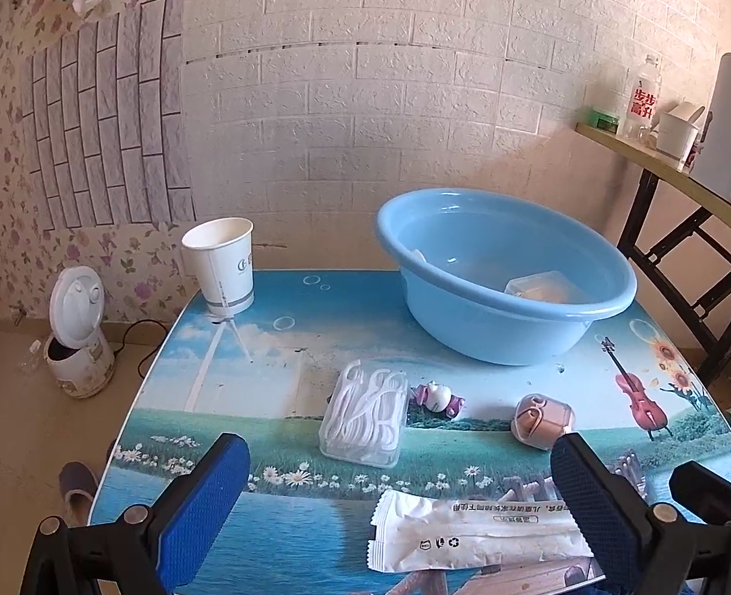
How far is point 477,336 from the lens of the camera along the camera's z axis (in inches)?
10.92

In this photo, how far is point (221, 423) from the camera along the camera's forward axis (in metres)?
0.25

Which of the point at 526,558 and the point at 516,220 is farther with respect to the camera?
the point at 516,220

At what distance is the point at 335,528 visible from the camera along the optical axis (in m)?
0.19

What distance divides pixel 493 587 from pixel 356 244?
79.1cm

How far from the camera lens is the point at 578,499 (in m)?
0.08

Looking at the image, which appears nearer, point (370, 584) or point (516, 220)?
point (370, 584)

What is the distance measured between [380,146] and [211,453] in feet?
2.44

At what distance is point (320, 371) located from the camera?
0.30 metres

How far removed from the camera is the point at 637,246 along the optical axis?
70.3 cm

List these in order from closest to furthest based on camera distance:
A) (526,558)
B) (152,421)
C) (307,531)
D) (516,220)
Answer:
(526,558)
(307,531)
(152,421)
(516,220)

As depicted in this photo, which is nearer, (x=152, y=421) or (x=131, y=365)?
(x=152, y=421)

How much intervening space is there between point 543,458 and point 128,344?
4.252ft

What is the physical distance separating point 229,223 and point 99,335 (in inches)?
35.19

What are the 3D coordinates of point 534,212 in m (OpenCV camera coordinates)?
(0.207, -0.110, 0.404)

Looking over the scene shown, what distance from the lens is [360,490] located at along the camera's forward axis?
8.23 inches

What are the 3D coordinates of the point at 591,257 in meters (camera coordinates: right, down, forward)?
(0.248, -0.049, 0.341)

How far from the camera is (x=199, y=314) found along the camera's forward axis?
364 mm

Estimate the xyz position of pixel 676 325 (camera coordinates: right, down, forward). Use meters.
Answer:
(1.131, 0.072, 0.956)

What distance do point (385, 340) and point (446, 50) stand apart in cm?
62.3

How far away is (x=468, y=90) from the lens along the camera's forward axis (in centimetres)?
64.5

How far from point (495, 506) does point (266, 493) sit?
0.15 metres

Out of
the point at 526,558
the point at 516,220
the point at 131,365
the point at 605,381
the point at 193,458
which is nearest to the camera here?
the point at 526,558
